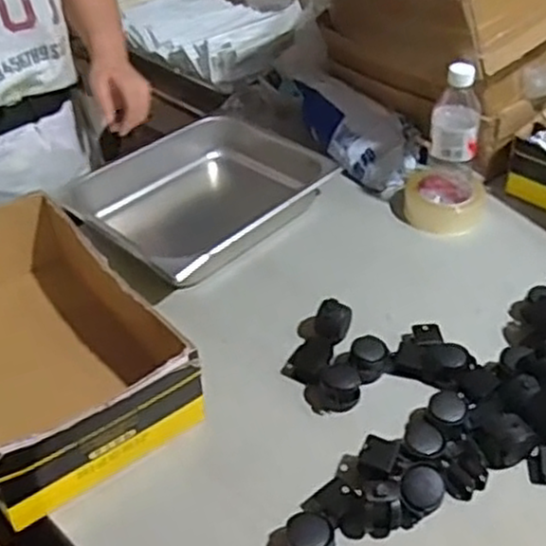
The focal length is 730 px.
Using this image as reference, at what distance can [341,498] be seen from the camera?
2.250 feet

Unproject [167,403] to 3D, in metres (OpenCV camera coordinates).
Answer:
(-0.100, 0.124, 0.719)

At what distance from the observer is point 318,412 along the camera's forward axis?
78.6cm

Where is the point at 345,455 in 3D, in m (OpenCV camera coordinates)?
(0.074, 0.183, 0.744)

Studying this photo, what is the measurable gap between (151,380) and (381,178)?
1.742ft

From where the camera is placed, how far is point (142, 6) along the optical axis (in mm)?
1591

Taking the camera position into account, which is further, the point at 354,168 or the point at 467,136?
the point at 354,168

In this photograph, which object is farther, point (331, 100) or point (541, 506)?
point (331, 100)

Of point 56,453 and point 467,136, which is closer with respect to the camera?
point 56,453

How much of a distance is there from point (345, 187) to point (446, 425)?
0.46 meters

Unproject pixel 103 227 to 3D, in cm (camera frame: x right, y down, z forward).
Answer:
(-21.2, -5.8, 94.3)

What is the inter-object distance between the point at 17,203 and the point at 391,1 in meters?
0.55

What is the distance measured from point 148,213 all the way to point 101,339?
34.8 centimetres

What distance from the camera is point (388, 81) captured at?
1.09 m

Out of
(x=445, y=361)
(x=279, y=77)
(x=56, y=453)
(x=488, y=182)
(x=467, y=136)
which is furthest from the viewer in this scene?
(x=279, y=77)

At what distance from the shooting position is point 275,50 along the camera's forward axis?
4.430ft

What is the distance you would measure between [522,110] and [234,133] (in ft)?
1.43

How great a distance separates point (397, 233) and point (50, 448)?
544 mm

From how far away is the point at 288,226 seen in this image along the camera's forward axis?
3.281 ft

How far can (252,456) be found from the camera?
74.9 centimetres

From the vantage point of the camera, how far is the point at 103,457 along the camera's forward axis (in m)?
0.71

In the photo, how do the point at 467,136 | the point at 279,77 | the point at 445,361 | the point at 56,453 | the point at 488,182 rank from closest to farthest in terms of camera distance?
the point at 56,453 < the point at 445,361 < the point at 467,136 < the point at 488,182 < the point at 279,77

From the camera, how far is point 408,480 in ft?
2.22
